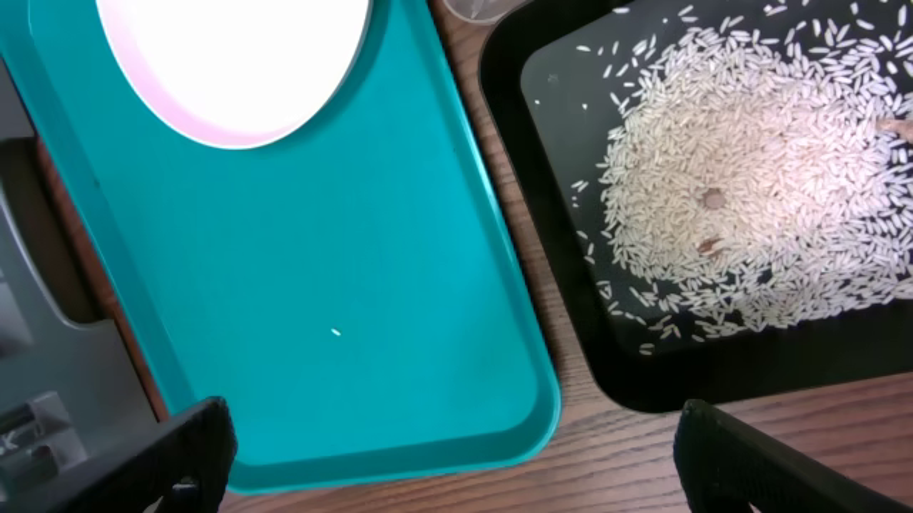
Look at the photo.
1. how far to the black tray near <850, 348> from the fingertips
That's about 198 millimeters.
2. What's the offset between my fingertips and the white plate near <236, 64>, per axis of my own frame?
I'd say 131 millimeters to the left, 60 millimeters up and 225 millimeters forward.
3. how much left or right till im lined up with the teal tray near <296, 240>
Roughly 102 millimeters to the left for the teal tray near <296, 240>.
4. if the hand moves 84 millimeters straight ahead, does it still fall short of the teal tray near <296, 240>
yes
